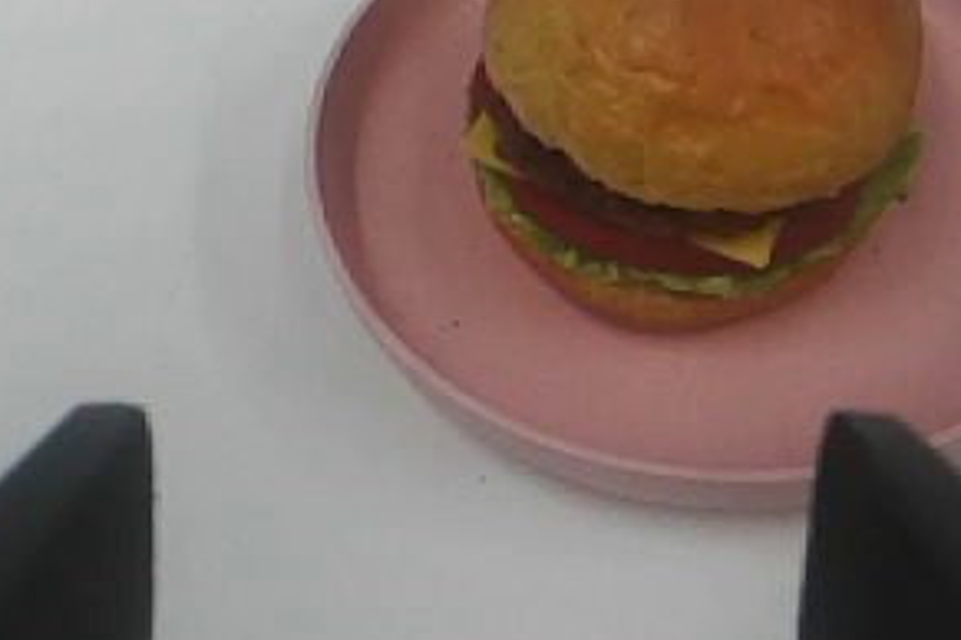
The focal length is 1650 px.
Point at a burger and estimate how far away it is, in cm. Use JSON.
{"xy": [695, 84], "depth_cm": 34.1}
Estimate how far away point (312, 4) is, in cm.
49.7
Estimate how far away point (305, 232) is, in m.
0.44
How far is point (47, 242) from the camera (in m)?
0.45
